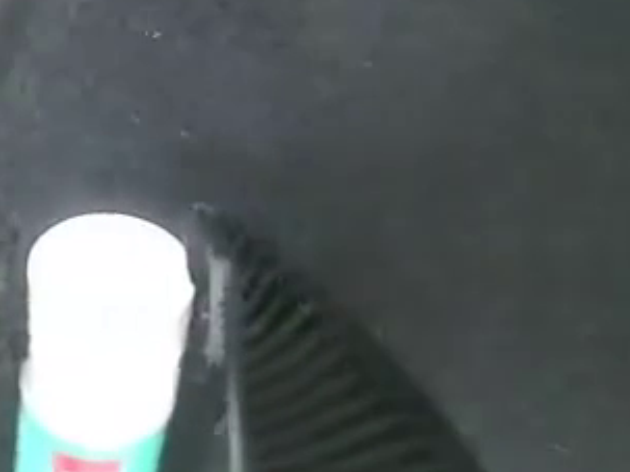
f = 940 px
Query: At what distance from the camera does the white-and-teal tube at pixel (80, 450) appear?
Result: 5 inches
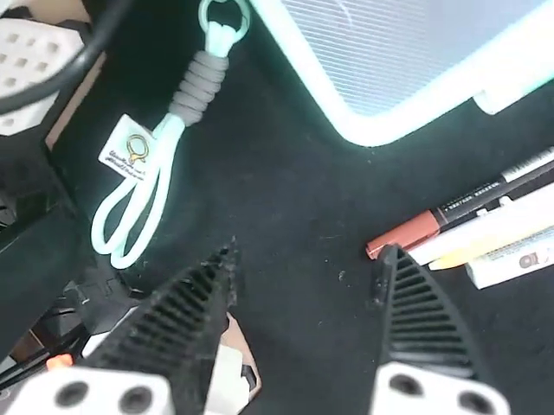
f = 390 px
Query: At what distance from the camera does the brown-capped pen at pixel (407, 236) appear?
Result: 9 inches
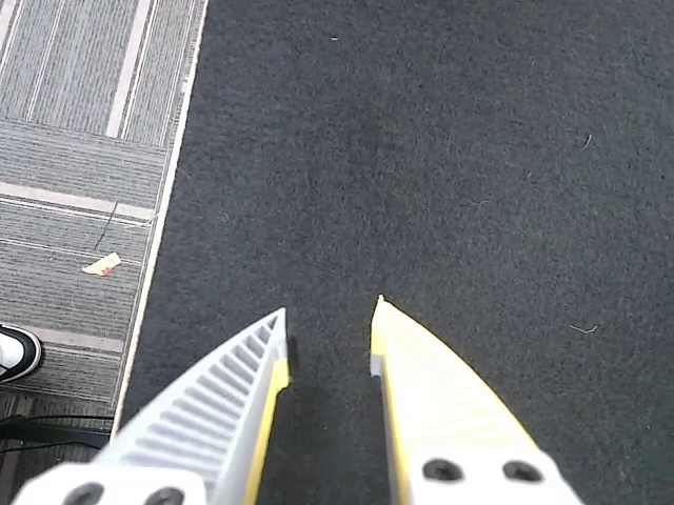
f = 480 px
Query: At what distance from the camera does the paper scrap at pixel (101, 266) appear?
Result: 35 inches
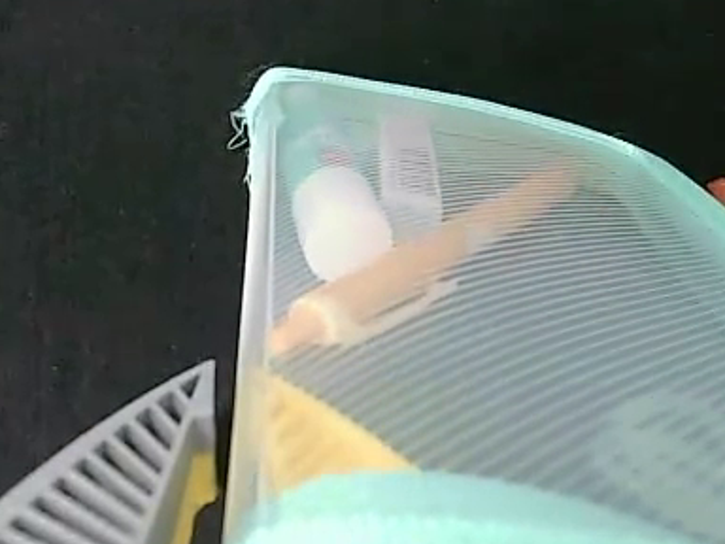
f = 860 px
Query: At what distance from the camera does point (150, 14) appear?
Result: 9 inches
